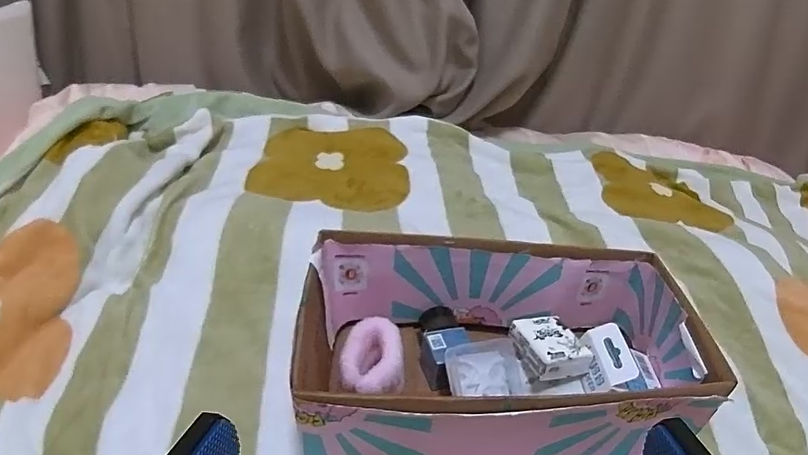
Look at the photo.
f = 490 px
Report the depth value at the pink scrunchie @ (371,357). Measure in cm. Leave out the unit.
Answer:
36.7
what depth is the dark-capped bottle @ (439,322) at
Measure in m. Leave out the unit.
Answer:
0.428
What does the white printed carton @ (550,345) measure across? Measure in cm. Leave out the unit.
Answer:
5.0
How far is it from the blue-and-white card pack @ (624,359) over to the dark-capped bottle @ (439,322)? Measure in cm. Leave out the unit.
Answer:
16.3
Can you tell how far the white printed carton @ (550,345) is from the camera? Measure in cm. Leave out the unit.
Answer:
37.5
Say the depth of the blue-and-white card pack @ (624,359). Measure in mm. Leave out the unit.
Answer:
368
